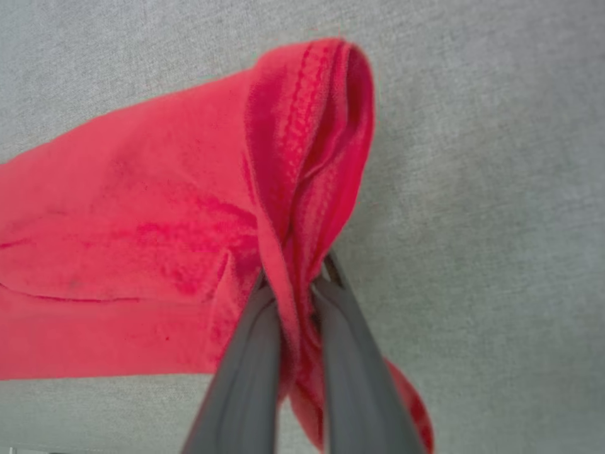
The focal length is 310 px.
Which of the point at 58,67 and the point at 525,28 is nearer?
the point at 525,28

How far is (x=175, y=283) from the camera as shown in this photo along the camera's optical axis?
0.495ft

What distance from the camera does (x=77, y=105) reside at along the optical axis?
18.1 cm

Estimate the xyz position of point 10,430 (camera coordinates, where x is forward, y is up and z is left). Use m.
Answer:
(0.217, -0.156, 0.223)

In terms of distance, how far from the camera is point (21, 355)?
198mm

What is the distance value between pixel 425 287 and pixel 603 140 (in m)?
0.088

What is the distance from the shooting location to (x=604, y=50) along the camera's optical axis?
0.114 m

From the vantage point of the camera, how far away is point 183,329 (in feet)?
0.529

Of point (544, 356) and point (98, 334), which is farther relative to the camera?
point (98, 334)

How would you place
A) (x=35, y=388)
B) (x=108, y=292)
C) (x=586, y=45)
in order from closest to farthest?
1. (x=586, y=45)
2. (x=108, y=292)
3. (x=35, y=388)

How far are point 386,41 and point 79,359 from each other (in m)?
0.245

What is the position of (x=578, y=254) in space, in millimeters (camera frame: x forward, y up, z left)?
(116, -11, -106)

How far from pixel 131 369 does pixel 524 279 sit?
0.670 feet

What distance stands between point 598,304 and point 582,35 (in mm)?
105

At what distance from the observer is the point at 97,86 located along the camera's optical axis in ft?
0.582

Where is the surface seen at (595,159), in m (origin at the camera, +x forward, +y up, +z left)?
(0.115, 0.026, -0.112)

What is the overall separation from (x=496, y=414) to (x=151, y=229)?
0.174m

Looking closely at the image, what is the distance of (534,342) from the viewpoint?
0.390ft

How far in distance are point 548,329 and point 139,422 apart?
0.212 meters

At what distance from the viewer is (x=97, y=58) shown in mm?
180

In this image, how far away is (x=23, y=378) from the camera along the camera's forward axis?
202 mm

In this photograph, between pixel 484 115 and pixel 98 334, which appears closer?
pixel 484 115

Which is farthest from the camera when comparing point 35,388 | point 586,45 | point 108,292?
point 35,388
